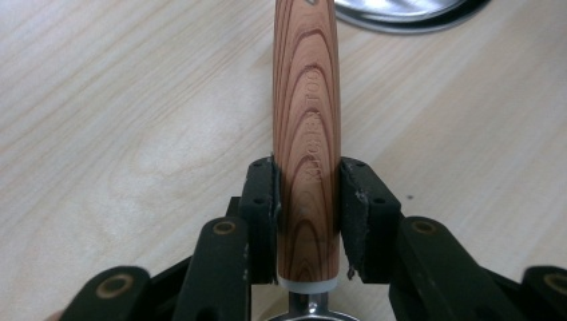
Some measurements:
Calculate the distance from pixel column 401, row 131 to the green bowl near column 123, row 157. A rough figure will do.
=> I can't find the green bowl in this picture.
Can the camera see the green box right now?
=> No.
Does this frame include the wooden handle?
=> Yes.
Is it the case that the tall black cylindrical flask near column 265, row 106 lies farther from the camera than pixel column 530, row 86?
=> No tall black cylindrical flask in view, so I can't say.
